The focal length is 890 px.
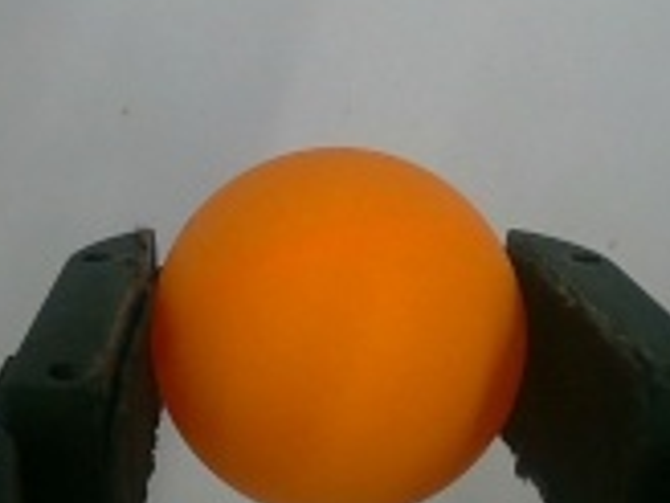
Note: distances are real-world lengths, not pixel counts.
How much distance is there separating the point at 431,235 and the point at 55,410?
1.44 inches

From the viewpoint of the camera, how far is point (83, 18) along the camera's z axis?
0.229m

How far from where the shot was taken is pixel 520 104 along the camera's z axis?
23.1cm

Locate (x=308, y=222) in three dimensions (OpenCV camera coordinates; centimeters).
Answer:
(-0.3, -0.3, 8.0)

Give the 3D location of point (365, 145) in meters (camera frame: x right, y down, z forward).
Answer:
(0.007, -0.027, 0.231)

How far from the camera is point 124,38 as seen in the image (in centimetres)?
22.9

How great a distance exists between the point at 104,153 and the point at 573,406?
0.175 m

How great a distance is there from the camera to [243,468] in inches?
3.21

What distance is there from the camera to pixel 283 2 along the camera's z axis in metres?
0.230

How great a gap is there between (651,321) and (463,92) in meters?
0.161

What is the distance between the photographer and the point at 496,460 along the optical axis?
0.231m

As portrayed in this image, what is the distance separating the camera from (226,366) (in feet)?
0.256

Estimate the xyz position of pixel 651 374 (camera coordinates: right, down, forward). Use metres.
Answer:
(0.023, 0.009, 0.068)

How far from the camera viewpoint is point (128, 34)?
229 millimetres

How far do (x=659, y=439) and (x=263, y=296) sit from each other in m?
0.033

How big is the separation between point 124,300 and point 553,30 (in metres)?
0.178

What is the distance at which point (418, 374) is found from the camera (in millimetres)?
78
